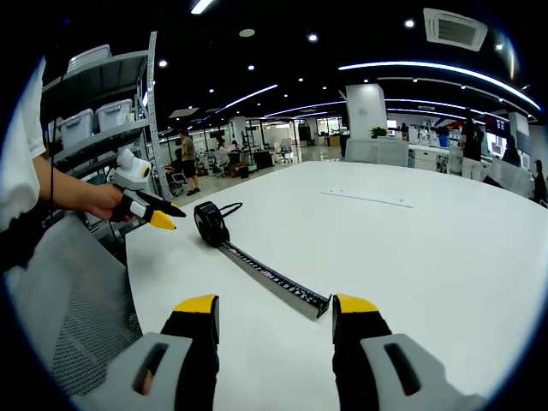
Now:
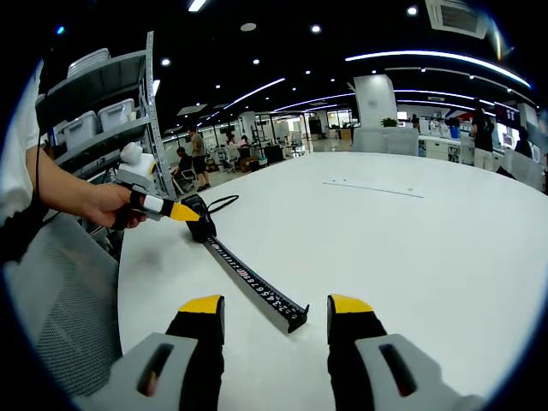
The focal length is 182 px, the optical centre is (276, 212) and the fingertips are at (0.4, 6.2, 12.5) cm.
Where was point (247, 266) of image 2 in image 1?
[268, 268]
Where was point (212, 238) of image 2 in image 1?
[227, 243]
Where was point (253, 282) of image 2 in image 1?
[278, 281]
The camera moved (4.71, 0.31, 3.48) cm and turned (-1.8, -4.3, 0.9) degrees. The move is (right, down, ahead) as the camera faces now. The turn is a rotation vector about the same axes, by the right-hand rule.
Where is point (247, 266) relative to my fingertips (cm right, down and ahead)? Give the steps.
Same point in image 1: (268, 268)
Lens distortion: small
With the camera's turn undone = (268, 268) rotated by (1.8, 4.3, -0.9) degrees = (283, 262)
Disparity in x = 283 - 247 = 36 px
Pixels from centre = 283 - 276 = 7 px
Depth = (focal length * move right - pixels from centre * move ahead) / disparity = (182 * 4.71 - 7 * 3.48) / 36 = (857.22 - 24.36) / 36 = 832.86 / 36 = 23.1 cm
Right of the camera ≈ -3.9 cm
Down from the camera ≈ 7.2 cm
Offset = (right, down, depth) - fingertips = (-3.9, 7.2, 23.1) - (0.4, 6.2, 12.5) = (-4.3, 1.0, 10.6) cm
Between the fingers? no
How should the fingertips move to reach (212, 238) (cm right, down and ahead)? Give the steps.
Same point in image 1: (227, 243)
Lens distortion: small
With the camera's turn undone = (227, 243) rotated by (1.8, 4.3, -0.9) degrees = (242, 237)
Disparity in x = 242 - 212 = 30 px
Pixels from centre = 242 - 276 = -34 px
Depth = (focal length * move right - pixels from centre * move ahead) / disparity = (182 * 4.71 - (-34) * 3.48) / 30 = (857.22 - (-118.32)) / 30 = 975.54 / 30 = 32.5 cm
Right of the camera ≈ -12.0 cm
Down from the camera ≈ 4.9 cm
Offset = (right, down, depth) - fingertips = (-12.0, 4.9, 32.5) - (0.4, 6.2, 12.5) = (-12.4, -1.3, 20.0) cm
Between the fingers? no
